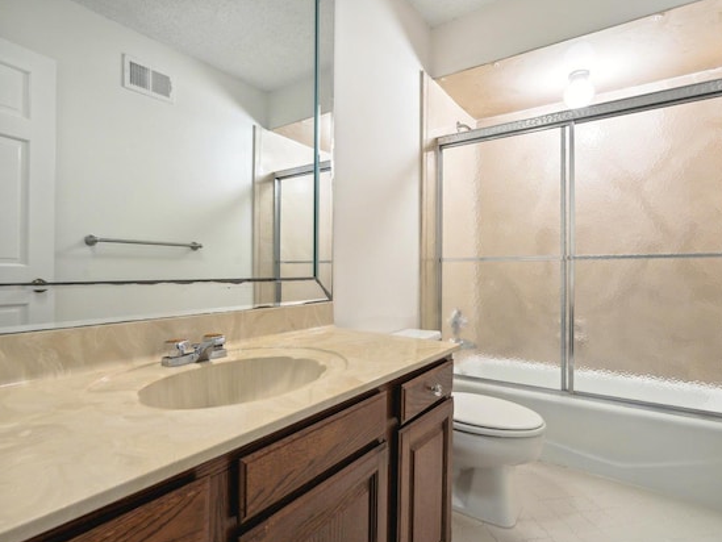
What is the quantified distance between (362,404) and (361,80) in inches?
59.1

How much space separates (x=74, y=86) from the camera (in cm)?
91

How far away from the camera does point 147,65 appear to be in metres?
1.04

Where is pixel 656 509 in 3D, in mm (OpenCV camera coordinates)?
(1221, 984, 1532)

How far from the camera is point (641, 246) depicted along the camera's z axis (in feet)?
6.24

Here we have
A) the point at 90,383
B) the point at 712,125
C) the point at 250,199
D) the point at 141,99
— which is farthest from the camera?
the point at 712,125

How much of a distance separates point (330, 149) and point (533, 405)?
1.63 m

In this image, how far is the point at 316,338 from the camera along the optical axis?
52.3 inches

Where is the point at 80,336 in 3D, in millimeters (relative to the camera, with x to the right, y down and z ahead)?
(-630, 147, 901)

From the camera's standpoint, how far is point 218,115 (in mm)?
1206

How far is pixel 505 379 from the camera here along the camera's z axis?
7.09ft

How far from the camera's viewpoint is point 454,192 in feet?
7.80

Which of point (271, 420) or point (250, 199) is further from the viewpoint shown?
point (250, 199)

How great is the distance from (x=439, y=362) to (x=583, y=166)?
155 cm

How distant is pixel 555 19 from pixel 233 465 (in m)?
2.38

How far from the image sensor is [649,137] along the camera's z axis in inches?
73.1

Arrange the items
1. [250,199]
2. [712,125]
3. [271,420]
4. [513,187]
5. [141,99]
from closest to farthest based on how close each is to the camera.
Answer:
[271,420], [141,99], [250,199], [712,125], [513,187]

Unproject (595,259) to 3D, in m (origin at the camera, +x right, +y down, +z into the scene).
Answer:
(1.24, -0.06, 1.99)

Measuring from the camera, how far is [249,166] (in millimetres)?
1288

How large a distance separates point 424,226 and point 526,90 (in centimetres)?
113

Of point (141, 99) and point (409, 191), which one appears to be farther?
point (409, 191)

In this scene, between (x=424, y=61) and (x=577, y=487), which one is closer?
(x=577, y=487)

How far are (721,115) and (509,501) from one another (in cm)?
191
